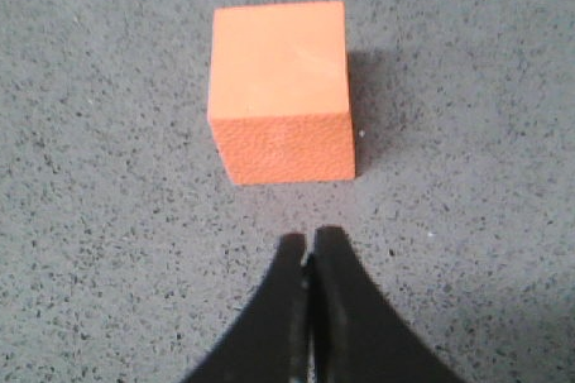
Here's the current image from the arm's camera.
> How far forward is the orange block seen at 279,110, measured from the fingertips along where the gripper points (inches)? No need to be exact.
5 in more.
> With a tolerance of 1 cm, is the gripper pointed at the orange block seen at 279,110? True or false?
False.
